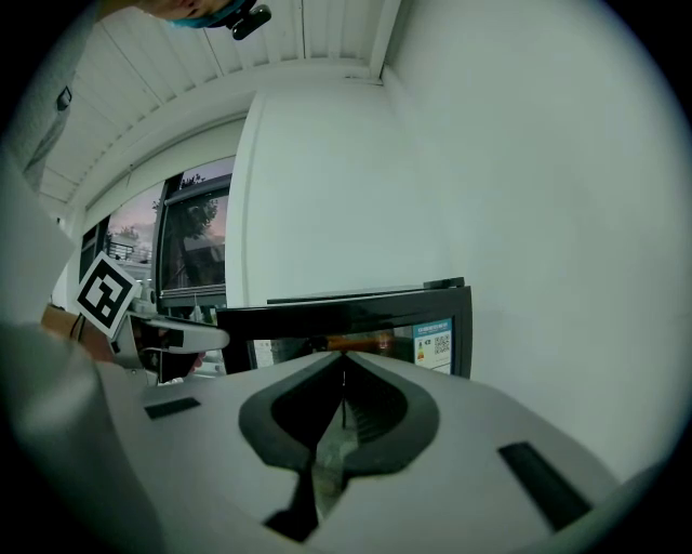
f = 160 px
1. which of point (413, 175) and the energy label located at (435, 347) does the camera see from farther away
point (413, 175)
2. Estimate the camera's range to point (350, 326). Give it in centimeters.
roughly 20.0 cm
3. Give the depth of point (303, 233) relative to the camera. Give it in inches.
roughly 27.4 in
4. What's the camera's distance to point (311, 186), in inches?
roughly 28.1 in
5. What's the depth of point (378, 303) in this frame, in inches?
roughly 8.0 in
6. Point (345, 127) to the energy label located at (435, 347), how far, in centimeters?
roughly 111.0 cm
